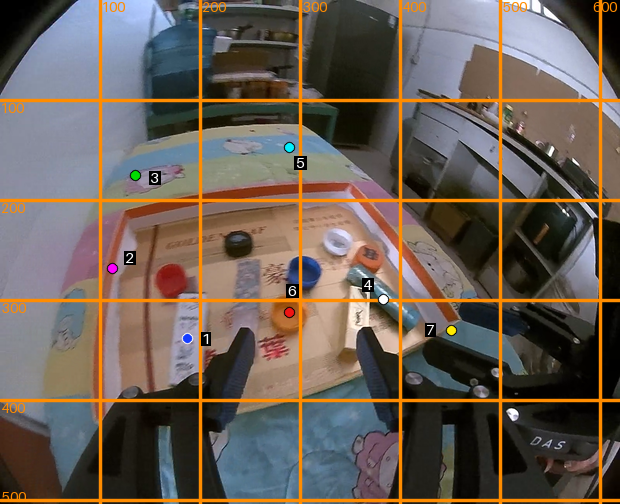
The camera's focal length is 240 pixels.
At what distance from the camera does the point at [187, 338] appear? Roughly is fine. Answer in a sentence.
From the viewpoint of this photo, the point at [187, 338] is 15 cm away.
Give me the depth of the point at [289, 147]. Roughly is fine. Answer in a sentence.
The distance between the lens and the point at [289, 147] is 46 cm.
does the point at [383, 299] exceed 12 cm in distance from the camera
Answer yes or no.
yes
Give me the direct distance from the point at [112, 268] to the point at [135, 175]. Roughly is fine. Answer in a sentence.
The real-world distance between the point at [112, 268] and the point at [135, 175] is approximately 28 cm.
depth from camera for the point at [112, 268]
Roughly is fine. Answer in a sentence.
From where the picture was taken, the point at [112, 268] is about 17 cm away.
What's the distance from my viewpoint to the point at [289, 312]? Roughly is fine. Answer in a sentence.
Relative to the camera, the point at [289, 312] sits at a depth of 19 cm.
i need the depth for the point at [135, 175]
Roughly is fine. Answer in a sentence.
In camera coordinates, the point at [135, 175] has a depth of 33 cm.
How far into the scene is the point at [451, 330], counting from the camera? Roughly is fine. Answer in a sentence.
The distance from the camera to the point at [451, 330] comes out to 21 cm.
